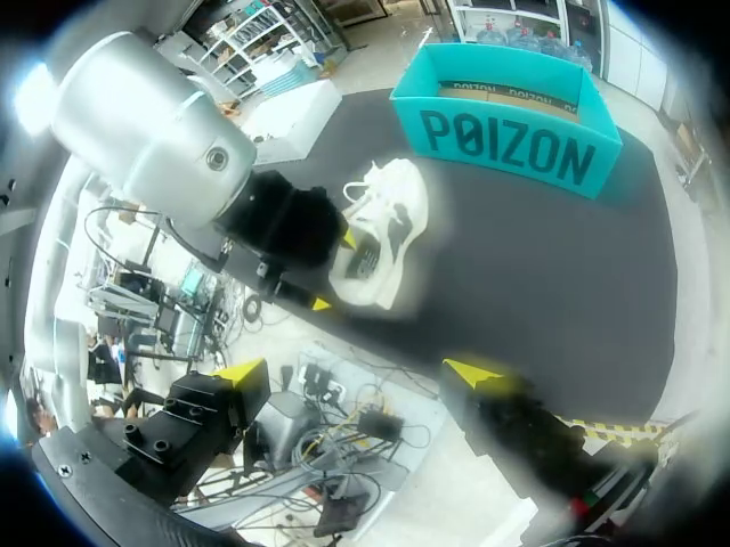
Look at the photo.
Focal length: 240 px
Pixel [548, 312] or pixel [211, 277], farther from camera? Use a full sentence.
Comparing how far pixel [548, 312] and pixel [211, 277] are from the camera, the farther is pixel [211, 277].
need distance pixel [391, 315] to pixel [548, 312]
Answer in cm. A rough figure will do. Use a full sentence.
In the real scene, pixel [391, 315] and pixel [548, 312] are separated by 26 centimetres, point to point.
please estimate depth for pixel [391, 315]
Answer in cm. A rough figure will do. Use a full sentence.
Seen from the camera, pixel [391, 315] lies at a depth of 40 centimetres.
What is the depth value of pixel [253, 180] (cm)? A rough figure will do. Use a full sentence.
From the viewpoint of this photo, pixel [253, 180] is 18 centimetres away.
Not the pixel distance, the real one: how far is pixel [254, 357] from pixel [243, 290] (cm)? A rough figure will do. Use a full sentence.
Taking depth into account, pixel [254, 357] and pixel [243, 290] are 53 centimetres apart.
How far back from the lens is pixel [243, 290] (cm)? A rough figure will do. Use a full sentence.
From where the picture was taken, pixel [243, 290] is about 172 centimetres away.
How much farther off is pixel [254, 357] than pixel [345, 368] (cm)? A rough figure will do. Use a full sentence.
Relative to pixel [345, 368], pixel [254, 357] is further back by 41 centimetres.
